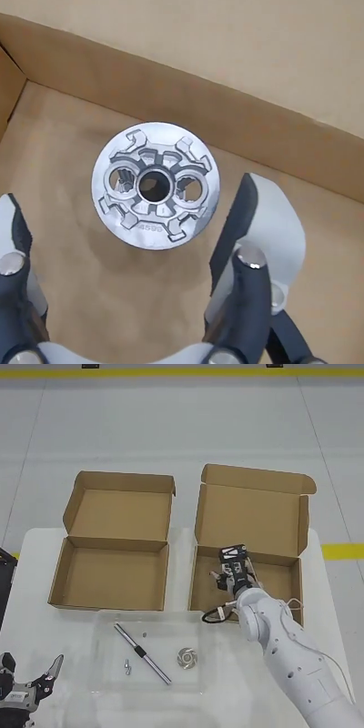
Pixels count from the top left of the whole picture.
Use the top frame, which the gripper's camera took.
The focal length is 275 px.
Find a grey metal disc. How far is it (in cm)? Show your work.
Location: (156, 192)
Opposite edges: (91, 186), (219, 186)
Span in the image = 219 − 91 = 128 px
Actual span ≈ 5.5 cm
Depth = focal length × actual span / span in the image = 275 × 5.5 / 128 = 11.8 cm
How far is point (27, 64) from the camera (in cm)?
16.2
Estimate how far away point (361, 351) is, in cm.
16.6
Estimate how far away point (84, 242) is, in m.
0.177
